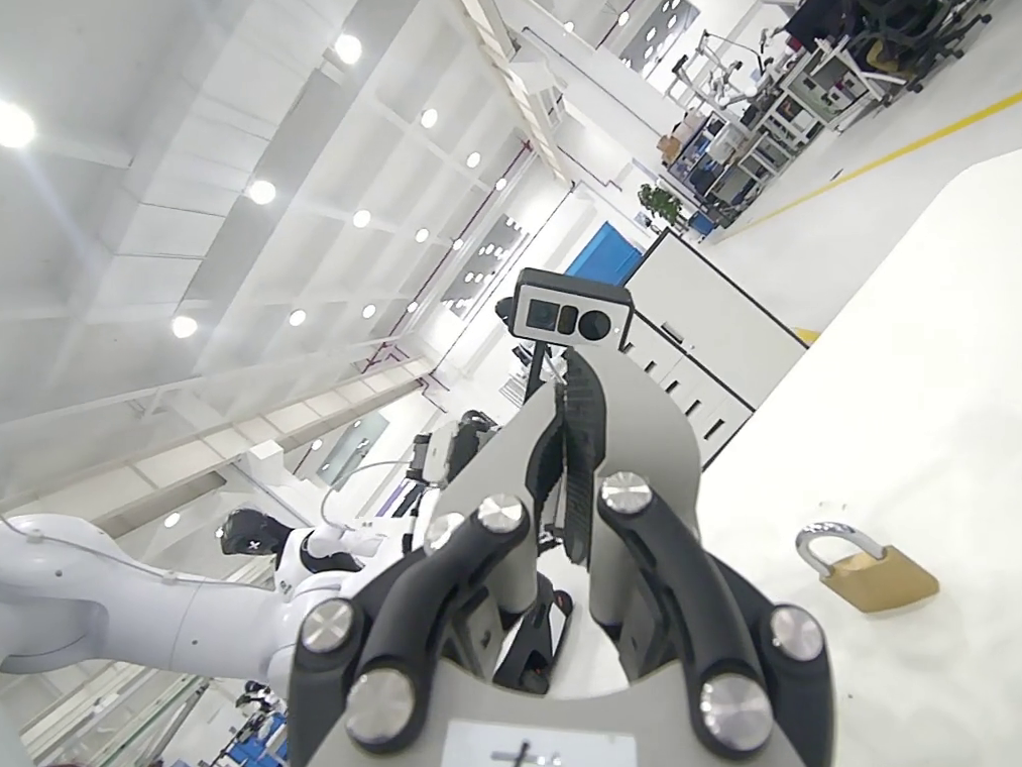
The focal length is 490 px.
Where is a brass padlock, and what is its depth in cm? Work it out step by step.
Location: (875, 579)
Edge pixels: (807, 527), (910, 603)
Apparent size = √((910 − 807)² + (603 − 527)²) = 128 px
Real size ≈ 6.1 cm
Depth = focal length × real size / apparent size = 490 × 6.1 / 128 = 23.4 cm
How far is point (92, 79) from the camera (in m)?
2.307
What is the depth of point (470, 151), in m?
5.382
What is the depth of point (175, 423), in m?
4.275
